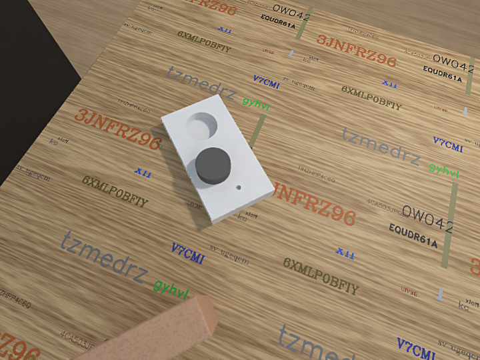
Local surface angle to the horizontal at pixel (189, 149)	0°
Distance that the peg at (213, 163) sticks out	1 cm
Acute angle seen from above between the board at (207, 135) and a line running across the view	62°
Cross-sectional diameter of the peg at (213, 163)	3 cm
